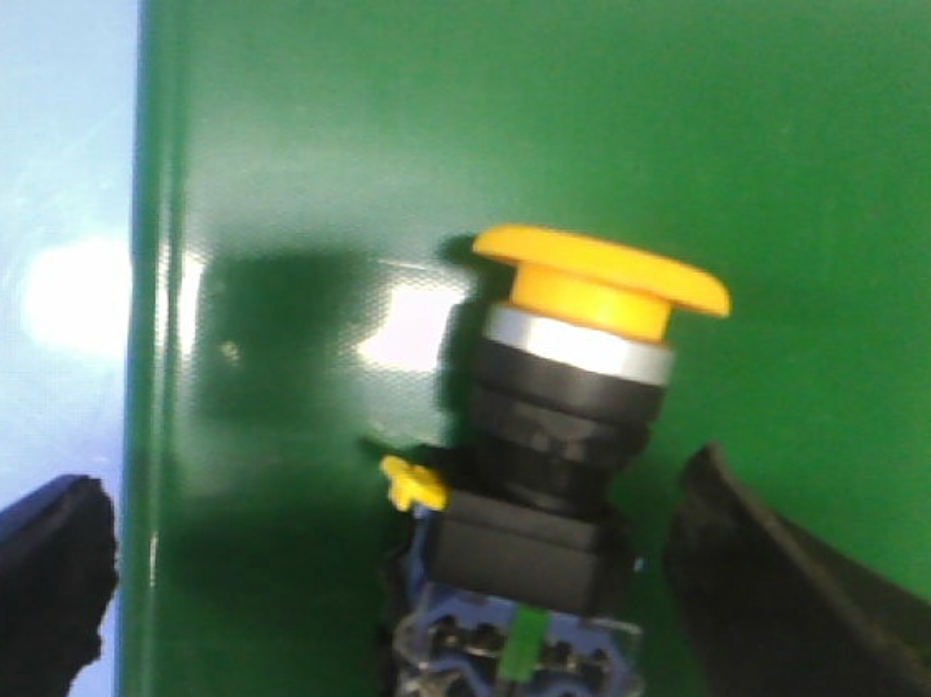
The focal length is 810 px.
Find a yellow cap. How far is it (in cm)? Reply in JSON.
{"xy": [579, 279], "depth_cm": 11.7}
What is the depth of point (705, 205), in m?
0.144
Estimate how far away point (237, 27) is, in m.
0.134
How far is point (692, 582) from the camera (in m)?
0.101
